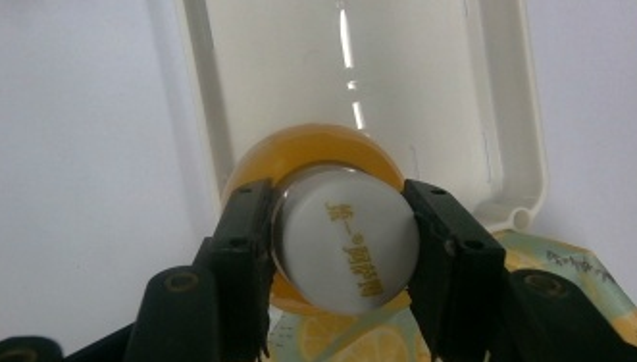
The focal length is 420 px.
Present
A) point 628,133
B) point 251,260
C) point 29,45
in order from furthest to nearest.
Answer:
1. point 628,133
2. point 29,45
3. point 251,260

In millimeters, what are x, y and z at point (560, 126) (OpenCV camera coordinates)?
(177, -40, 317)

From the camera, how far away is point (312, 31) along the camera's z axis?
0.268 metres

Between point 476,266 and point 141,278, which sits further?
point 141,278

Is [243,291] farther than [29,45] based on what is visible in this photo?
No

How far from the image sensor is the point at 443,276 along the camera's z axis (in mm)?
79

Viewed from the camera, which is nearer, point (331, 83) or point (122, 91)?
point (122, 91)

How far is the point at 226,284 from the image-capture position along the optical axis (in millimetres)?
75

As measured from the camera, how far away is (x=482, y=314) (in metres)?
0.079

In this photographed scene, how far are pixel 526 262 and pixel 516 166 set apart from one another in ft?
0.248

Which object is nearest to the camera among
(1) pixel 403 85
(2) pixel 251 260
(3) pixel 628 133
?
(2) pixel 251 260

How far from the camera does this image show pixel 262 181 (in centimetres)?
11.3

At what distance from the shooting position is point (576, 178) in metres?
0.321

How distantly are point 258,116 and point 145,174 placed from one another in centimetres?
7.8

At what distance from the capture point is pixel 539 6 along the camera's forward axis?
30.9 centimetres

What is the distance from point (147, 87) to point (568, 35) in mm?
296

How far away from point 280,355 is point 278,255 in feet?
0.412

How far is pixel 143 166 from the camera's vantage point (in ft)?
0.813

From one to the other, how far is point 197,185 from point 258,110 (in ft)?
0.198

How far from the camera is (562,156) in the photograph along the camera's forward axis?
0.318 m

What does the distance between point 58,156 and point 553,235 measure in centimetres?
34.0

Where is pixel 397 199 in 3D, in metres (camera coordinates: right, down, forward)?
(0.017, 0.004, 0.092)

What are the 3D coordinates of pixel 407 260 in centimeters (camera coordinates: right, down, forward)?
(1.9, 1.7, 9.1)
